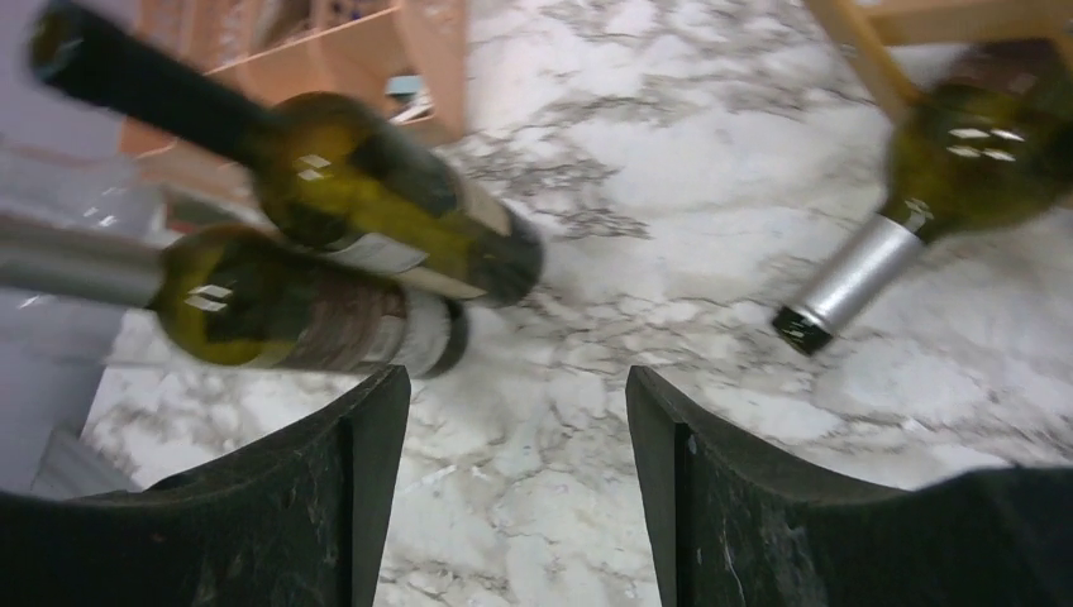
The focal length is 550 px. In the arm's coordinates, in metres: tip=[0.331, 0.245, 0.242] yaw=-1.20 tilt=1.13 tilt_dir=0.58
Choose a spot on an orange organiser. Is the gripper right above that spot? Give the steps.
Orange organiser: pixel (281, 47)
Spot straight below the gripper: (676, 404)
Gap right in the picture ≈ -0.275 m
Gap up in the picture ≈ 0.281 m
Picture right, in the arm's axes = (cos(yaw), sin(yaw)) = (cos(-1.20), sin(-1.20)) = (0.362, -0.932)
Picture up, in the arm's axes = (-sin(yaw), cos(yaw)) = (0.932, 0.362)
Move = gap right * picture right + gap up * picture up = -0.275 * (0.362, -0.932) + 0.281 * (0.932, 0.362) = (0.162, 0.358) m
New position = tip + move = (0.331, 0.245) + (0.162, 0.358) = (0.493, 0.603) m
Length of the move = sqrt(0.162^2 + 0.358^2) = 0.393 m
Lined up (within 0.02 m)? 0.393 >= 0.02, so no
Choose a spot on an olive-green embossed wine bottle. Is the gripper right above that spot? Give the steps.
Olive-green embossed wine bottle: pixel (385, 323)
Spot straight below the gripper: (676, 404)
Gap right in the picture ≈ -0.134 m
Gap up in the picture ≈ 0.044 m
Picture right, in the arm's axes = (cos(yaw), sin(yaw)) = (cos(-1.20), sin(-1.20)) = (0.362, -0.932)
Picture up, in the arm's axes = (-sin(yaw), cos(yaw)) = (0.932, 0.362)
Move = gap right * picture right + gap up * picture up = -0.134 * (0.362, -0.932) + 0.044 * (0.932, 0.362) = (-0.007, 0.141) m
New position = tip + move = (0.331, 0.245) + (-0.007, 0.141) = (0.324, 0.386) m
Length of the move = sqrt((-0.007)^2 + 0.141^2) = 0.141 m
Lined up (within 0.02 m)? 0.141 >= 0.02, so no
